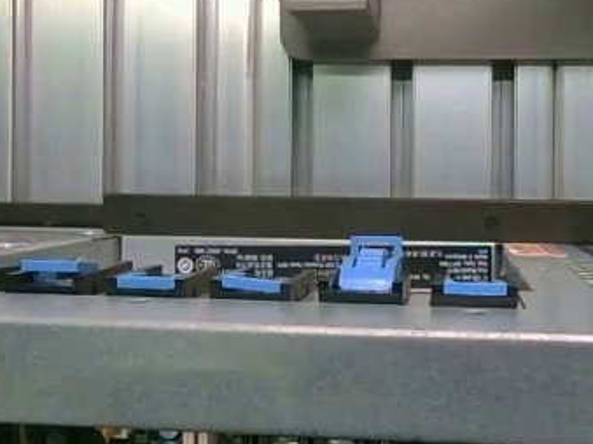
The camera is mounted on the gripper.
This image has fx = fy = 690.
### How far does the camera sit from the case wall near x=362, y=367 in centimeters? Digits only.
10.4

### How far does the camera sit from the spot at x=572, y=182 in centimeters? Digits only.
25.6

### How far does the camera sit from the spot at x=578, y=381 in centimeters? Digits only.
9.7

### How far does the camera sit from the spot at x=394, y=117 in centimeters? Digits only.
27.2

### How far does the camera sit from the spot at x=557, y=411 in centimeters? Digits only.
9.7

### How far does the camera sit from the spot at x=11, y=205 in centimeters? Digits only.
30.3

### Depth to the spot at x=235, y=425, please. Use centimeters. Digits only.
10.8

